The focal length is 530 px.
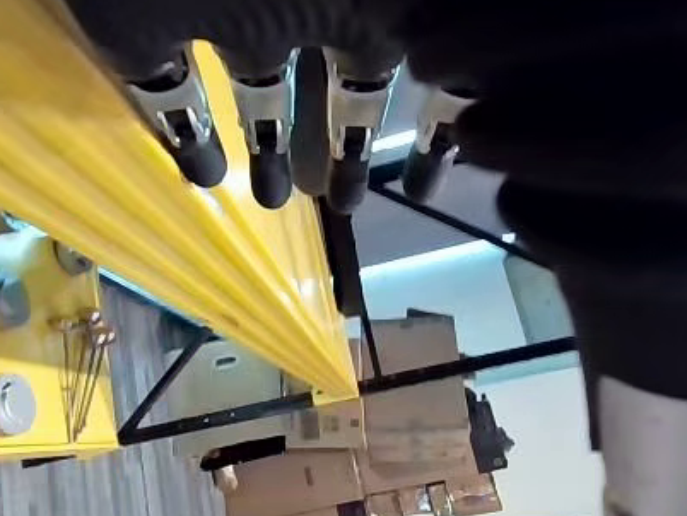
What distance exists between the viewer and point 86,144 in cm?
12.5

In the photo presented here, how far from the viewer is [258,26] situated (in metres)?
0.086

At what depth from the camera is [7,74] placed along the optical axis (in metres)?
0.104

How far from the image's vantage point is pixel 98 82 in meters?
0.116

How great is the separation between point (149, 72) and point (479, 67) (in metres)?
0.065

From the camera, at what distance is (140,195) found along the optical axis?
0.147 m

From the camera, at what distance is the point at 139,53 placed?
97mm

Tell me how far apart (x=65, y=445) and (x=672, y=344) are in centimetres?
80.2

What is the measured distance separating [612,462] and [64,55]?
129 millimetres

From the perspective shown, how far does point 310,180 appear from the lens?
21.0 cm

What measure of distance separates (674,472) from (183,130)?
0.117m

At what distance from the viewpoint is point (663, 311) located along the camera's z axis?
0.214 feet

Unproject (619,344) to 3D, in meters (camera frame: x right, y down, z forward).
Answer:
(0.035, 0.011, 0.073)

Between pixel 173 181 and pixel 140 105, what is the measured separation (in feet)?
0.115

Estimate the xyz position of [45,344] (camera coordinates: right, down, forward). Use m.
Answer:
(-0.431, 0.124, 0.731)

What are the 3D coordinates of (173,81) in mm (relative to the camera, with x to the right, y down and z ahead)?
(-34, -35, 108)

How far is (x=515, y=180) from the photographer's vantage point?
0.071 meters
